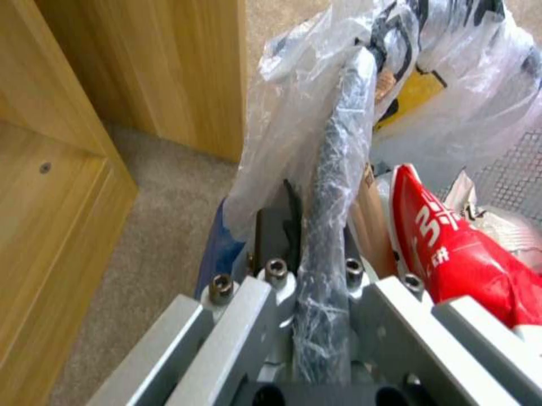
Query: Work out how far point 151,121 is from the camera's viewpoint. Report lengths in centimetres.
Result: 46 centimetres
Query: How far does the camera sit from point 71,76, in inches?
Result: 11 inches
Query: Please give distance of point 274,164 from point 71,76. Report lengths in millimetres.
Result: 273 millimetres
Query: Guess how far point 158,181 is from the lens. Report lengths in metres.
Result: 0.45 metres
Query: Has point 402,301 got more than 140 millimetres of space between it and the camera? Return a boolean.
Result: false
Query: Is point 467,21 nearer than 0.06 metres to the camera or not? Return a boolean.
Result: false
